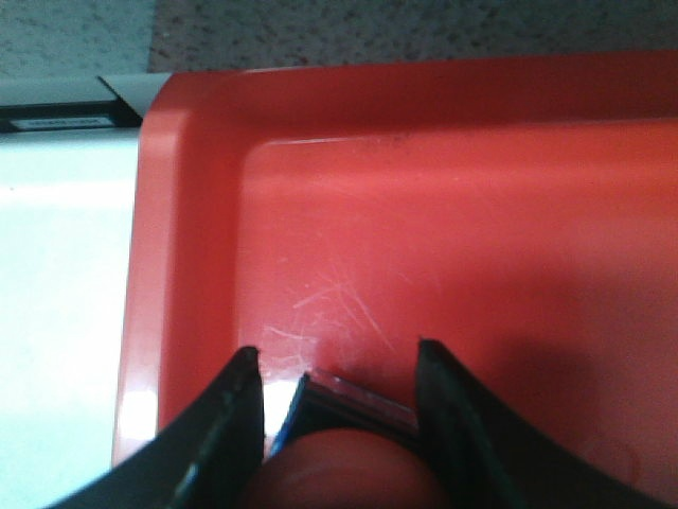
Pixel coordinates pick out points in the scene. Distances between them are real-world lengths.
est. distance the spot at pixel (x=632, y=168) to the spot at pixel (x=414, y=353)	94 mm
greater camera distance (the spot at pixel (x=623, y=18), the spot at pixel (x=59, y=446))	The spot at pixel (x=59, y=446)
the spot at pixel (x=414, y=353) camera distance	168 mm
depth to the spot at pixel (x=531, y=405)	161 mm
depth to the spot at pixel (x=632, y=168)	172 mm
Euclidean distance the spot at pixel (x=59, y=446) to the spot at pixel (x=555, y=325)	165 mm
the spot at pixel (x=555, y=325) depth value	166 mm
